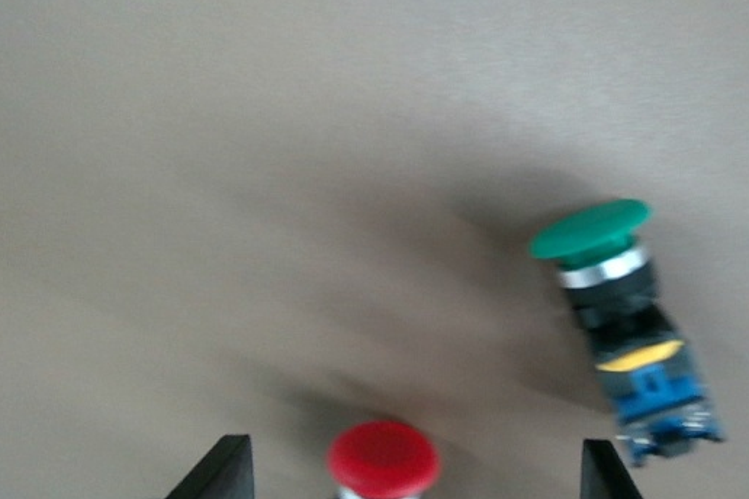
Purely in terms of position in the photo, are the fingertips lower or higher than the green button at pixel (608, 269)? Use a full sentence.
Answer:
The fingertips are lower in the photo.
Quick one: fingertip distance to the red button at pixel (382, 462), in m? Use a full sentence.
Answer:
The red button at pixel (382, 462) is located 0.040 m from the end effector's fingertips.
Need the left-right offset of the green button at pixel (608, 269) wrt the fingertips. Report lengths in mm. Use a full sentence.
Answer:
The left/right gap between the gripper fingers and the green button at pixel (608, 269) measures 56 mm to the right.
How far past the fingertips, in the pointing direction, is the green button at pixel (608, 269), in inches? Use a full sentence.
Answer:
The forward distance from the fingertips along the gripper's pointing direction to the green button at pixel (608, 269) is 0.4 in.
